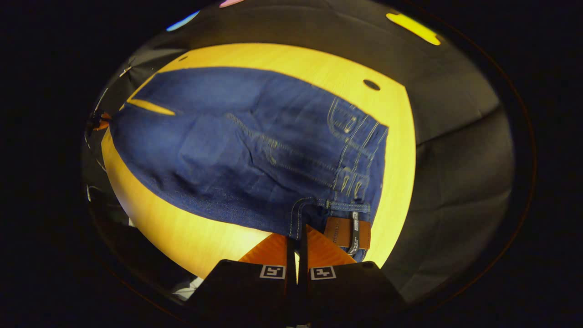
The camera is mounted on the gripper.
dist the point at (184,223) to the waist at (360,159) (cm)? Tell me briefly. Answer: Straight line: 30.6 cm.
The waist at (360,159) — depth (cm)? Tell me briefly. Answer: Somewhere near 21.0 cm.
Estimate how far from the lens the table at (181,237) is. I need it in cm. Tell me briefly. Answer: 16.3 cm.
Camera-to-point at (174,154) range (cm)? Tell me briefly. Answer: Around 18.3 cm.
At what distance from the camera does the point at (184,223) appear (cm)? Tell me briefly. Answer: I'd estimate 17.2 cm.
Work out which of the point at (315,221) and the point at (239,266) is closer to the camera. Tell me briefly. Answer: I'd say the point at (239,266).
